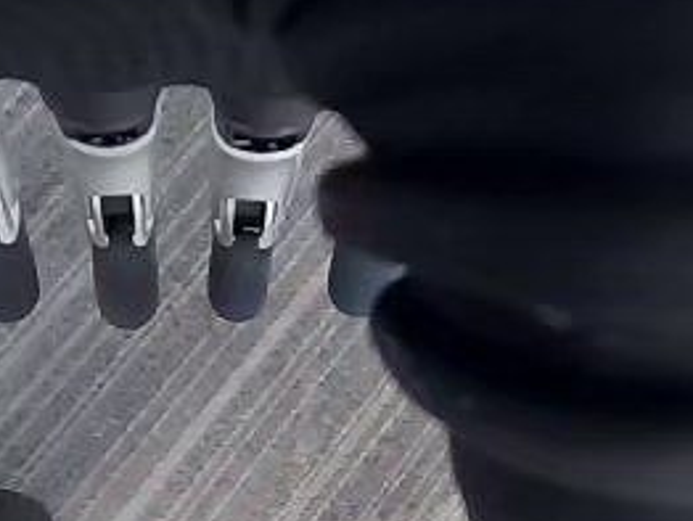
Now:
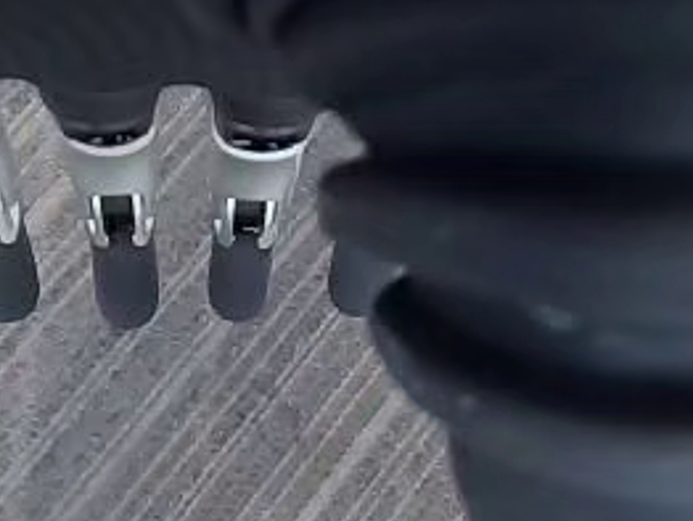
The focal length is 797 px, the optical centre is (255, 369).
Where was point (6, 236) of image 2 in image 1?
on the gripper
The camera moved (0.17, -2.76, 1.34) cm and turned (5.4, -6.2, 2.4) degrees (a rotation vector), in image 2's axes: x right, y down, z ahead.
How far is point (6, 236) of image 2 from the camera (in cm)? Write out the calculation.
Same point in image 1: it moves with the camera, so can't triangulate
Depth by eye ≈ 21.4 cm
